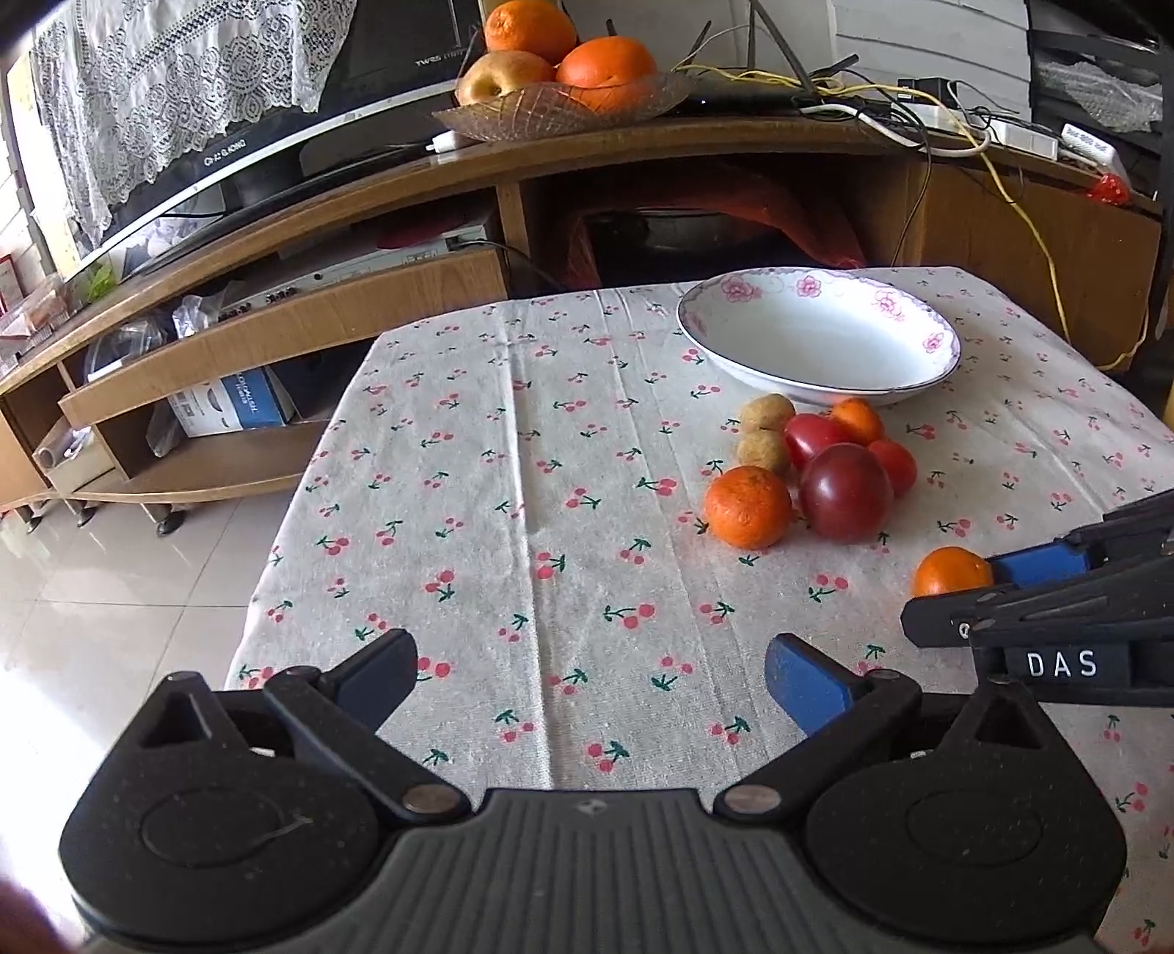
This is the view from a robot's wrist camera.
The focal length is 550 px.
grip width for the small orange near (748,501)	35 mm
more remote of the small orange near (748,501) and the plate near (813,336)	the plate
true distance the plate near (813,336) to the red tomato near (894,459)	149 mm
